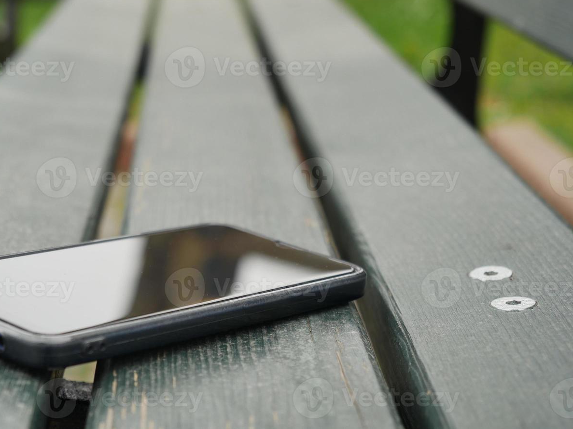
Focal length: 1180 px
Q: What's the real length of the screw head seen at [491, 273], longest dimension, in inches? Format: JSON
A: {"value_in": 0.6}
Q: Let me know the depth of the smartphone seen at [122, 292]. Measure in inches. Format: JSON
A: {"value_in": 15.3}
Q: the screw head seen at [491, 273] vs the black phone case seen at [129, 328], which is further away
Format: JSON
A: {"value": "screw head"}
